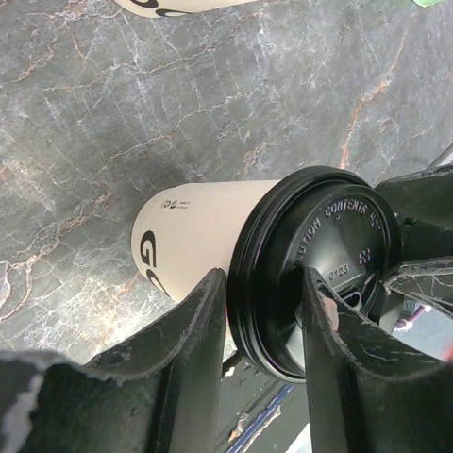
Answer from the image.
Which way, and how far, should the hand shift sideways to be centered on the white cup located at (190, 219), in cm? Left 3.2 cm.
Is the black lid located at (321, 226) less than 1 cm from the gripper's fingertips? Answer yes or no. No.
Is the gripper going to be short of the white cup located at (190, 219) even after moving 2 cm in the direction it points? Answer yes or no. Yes.
